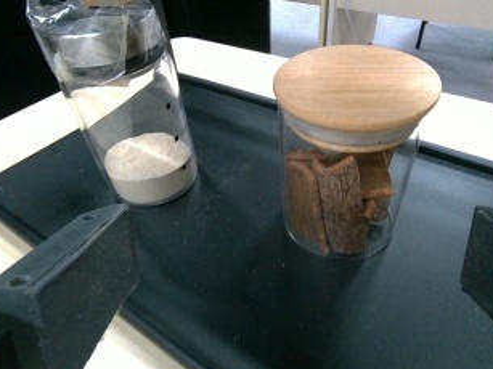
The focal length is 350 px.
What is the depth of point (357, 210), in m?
0.159
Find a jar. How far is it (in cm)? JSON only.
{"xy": [358, 92], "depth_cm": 13.6}
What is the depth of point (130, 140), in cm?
18.4
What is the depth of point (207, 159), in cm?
25.2
